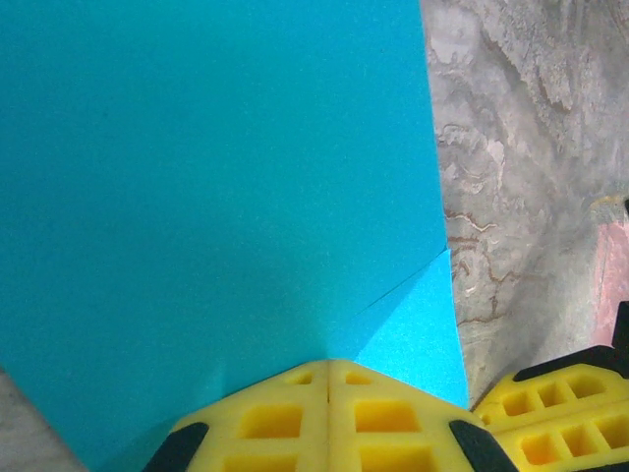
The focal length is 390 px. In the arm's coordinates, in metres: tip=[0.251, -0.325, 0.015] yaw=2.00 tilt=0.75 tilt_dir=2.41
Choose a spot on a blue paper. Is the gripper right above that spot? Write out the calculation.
Blue paper: pixel (221, 215)
Going straight down, the gripper lands at: (324, 381)
Offset right in the image ≈ -0.026 m
Offset up in the image ≈ 0.043 m
Image right, in the arm's axes = (cos(yaw), sin(yaw)) = (cos(2.00), sin(2.00)) = (-0.416, 0.909)
Image up, in the arm's axes = (-sin(yaw), cos(yaw)) = (-0.909, -0.416)
Move = offset right × image right + offset up × image up = -0.026 × (-0.416, 0.909) + 0.043 × (-0.909, -0.416) = (-0.028, -0.042) m
Target = tip + move = (0.251, -0.325) + (-0.028, -0.042) = (0.223, -0.367) m
Distance to move = √((-0.028)² + (-0.042)²) = 0.050 m
Lined up (within 0.02 m)? 0.050 ≥ 0.02, so no
